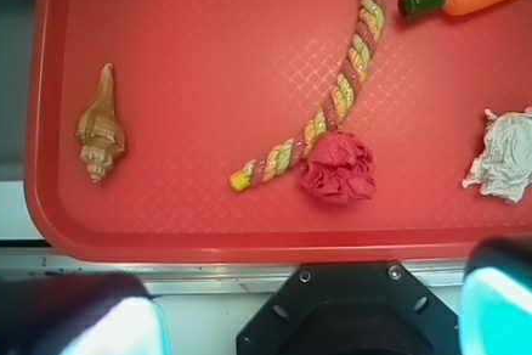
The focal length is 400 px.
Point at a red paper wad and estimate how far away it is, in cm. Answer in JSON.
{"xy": [338, 169], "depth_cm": 25.6}
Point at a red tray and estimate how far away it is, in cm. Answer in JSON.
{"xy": [191, 21], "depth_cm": 29.7}
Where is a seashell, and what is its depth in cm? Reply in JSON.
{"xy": [101, 125], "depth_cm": 27.3}
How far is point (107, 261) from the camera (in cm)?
26.9
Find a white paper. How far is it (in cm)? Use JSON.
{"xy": [508, 153], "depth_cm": 26.7}
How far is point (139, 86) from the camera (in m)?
0.291
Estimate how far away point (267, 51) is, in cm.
29.6
